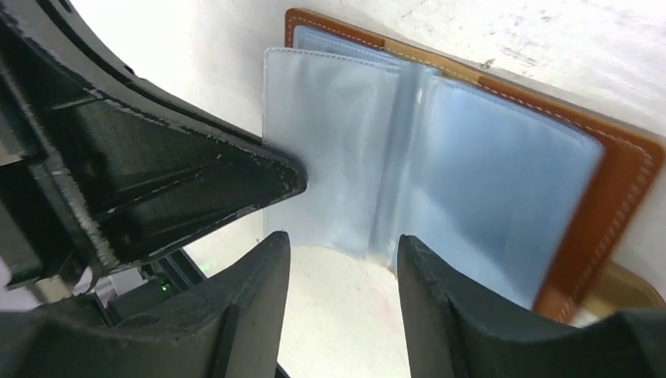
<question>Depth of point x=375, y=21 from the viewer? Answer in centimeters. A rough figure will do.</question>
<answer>17</answer>
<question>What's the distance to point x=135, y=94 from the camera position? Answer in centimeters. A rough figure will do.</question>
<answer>15</answer>
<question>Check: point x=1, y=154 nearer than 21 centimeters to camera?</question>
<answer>yes</answer>
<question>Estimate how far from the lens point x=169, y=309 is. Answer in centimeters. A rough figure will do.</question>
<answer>8</answer>
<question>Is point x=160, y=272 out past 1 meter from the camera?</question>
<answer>no</answer>
